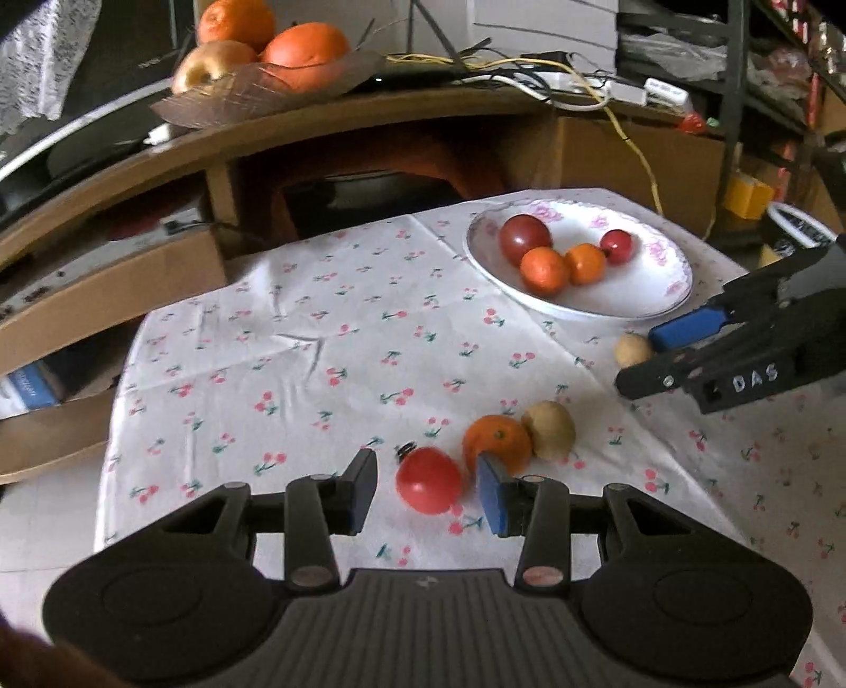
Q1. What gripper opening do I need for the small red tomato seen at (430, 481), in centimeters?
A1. 2.8 cm

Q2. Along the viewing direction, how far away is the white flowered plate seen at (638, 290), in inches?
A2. 10.9 in or so.

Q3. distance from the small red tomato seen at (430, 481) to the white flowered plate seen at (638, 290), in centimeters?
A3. roughly 23.2 cm

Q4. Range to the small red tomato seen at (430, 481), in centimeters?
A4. It's 15.7 cm away.

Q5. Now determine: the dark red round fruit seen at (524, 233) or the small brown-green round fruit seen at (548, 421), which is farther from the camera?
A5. The dark red round fruit, I'd say.

